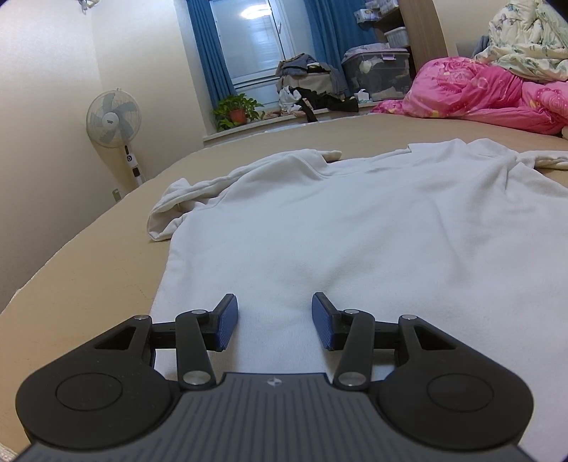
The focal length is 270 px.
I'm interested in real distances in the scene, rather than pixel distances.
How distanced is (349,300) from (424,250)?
0.227ft

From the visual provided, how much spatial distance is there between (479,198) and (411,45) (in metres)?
2.296

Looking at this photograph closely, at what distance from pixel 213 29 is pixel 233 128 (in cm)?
122.4

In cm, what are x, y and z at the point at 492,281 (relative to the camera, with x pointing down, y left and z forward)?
(2.6, -12.9, 11.7)

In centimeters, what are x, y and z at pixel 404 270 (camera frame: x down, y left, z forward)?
(2.1, -8.0, 15.2)

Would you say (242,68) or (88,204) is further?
(242,68)

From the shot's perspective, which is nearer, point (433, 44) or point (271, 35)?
point (433, 44)

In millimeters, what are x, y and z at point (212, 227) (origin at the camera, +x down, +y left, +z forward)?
(-10, 64, 261)

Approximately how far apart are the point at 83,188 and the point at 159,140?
0.702 m

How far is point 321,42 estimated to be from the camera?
80.18 inches

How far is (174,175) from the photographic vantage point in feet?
2.599

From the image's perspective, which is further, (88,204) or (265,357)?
(88,204)

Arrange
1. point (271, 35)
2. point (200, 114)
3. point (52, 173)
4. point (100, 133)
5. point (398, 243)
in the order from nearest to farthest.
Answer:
point (398, 243) → point (52, 173) → point (100, 133) → point (200, 114) → point (271, 35)

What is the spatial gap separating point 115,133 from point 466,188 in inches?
77.79

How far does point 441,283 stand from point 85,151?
2.024 metres

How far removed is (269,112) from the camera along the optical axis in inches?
83.38

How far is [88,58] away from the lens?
4.323ft

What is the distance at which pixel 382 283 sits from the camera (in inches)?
5.85

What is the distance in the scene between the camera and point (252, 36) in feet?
6.868

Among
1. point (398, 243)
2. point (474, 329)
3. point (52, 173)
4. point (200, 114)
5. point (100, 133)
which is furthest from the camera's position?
point (200, 114)

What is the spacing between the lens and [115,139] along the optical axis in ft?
5.044

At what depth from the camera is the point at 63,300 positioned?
8.69 inches

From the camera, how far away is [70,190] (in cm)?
128.1
